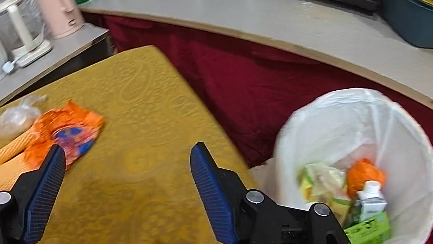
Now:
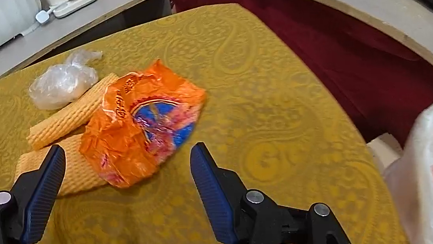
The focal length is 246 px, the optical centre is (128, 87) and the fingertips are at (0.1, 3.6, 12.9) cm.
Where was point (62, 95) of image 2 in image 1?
[15, 127]
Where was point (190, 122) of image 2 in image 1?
[91, 138]
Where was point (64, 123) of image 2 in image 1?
[16, 145]
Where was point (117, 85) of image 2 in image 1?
[43, 118]
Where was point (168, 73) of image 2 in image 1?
[77, 107]
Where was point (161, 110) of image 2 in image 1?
[73, 132]
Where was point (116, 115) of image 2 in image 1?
[39, 135]
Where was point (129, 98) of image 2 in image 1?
[51, 126]
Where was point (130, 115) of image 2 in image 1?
[50, 136]
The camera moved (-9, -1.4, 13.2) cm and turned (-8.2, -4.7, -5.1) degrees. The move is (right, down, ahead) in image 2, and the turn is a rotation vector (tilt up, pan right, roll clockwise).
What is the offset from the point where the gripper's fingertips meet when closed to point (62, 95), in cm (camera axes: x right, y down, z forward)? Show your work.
In image 1: (15, 127)
Lens distortion: too large to triangulate
Estimated depth ≈ 28.5 cm
Right of the camera ≈ -7.8 cm
Down from the camera ≈ 0.9 cm
From the fingertips = (right, down, depth) - fingertips = (-7.8, 0.9, 28.5) - (0.1, 3.6, 12.9) = (-7.9, -2.7, 15.6) cm
Is that point where the fingertips would close? no
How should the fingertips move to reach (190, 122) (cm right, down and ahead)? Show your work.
In image 1: (91, 138)
Lens distortion: small
Corrected for the turn = (91, 138) rotated by (8.2, 4.7, 5.1) degrees = (109, 99)
Parallax in x = 109 - 190 = -81 px
Pixels from centre = 109 - 128 = -19 px
Depth = (focal length × move right - pixels from centre × move ahead) / parallax = (246 × (-9) - (-19) × 13.2) / (-81) = (-2214 - (-250.8)) / (-81) = -1963.2 / (-81) = 24.2 cm
Right of the camera ≈ 6.4 cm
Down from the camera ≈ 3.5 cm
From the fingertips = (right, down, depth) - fingertips = (6.4, 3.5, 24.2) - (0.1, 3.6, 12.9) = (6.3, -0.1, 11.3) cm
Is that point where the fingertips would close? no
